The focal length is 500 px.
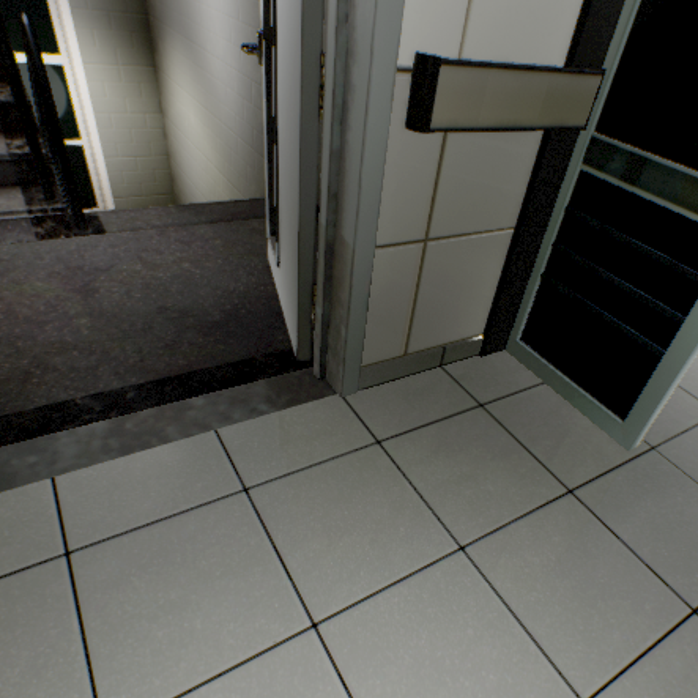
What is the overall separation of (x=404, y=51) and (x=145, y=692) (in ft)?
5.61

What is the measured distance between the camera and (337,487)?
164 cm

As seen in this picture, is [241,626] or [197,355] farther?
[197,355]

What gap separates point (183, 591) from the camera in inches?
52.0

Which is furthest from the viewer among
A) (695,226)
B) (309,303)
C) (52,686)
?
(309,303)

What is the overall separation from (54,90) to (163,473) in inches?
257

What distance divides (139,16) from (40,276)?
517 centimetres

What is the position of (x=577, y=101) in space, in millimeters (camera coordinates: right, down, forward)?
(771, -816, 1730)

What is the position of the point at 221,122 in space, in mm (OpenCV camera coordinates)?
(-1148, -2051, 5030)

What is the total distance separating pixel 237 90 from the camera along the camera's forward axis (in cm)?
449

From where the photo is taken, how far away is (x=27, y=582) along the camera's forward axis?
1323 mm

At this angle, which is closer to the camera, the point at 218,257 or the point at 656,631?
the point at 656,631

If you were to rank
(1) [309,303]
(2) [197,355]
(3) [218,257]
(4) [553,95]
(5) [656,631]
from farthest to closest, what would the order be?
(3) [218,257]
(2) [197,355]
(1) [309,303]
(4) [553,95]
(5) [656,631]

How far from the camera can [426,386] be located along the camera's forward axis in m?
2.11

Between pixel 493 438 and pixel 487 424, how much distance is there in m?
0.08

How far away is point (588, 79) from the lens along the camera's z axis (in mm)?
1701

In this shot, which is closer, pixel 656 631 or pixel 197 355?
pixel 656 631

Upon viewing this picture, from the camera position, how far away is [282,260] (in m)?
2.32

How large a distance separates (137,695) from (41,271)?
2106mm

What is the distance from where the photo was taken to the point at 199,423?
1.84 metres

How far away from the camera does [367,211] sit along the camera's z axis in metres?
1.60

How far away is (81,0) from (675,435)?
7100mm

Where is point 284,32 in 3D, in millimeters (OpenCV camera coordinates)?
(-198, -1010, 1782)
